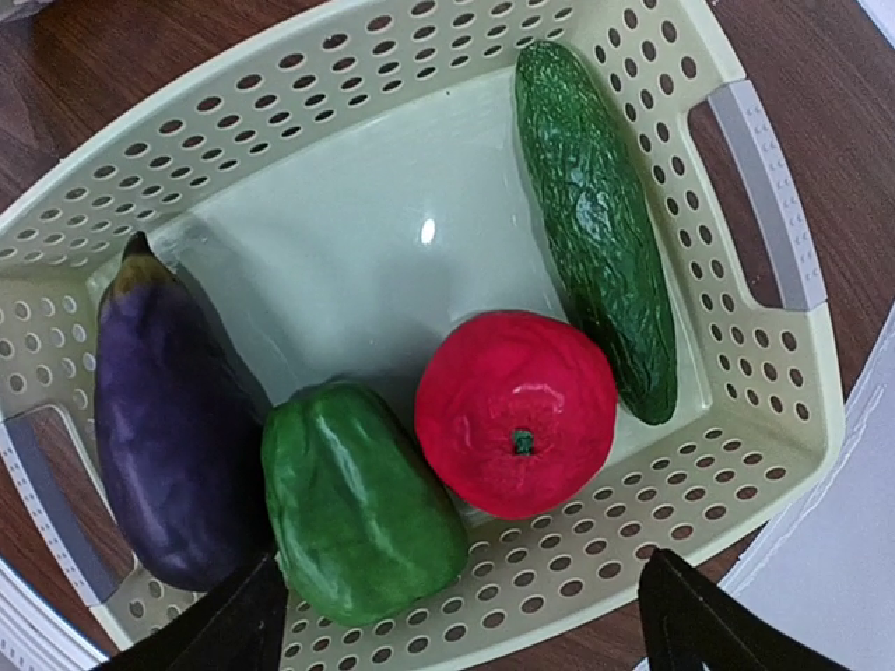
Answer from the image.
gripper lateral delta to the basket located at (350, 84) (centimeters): 4 left
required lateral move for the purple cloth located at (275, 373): not found
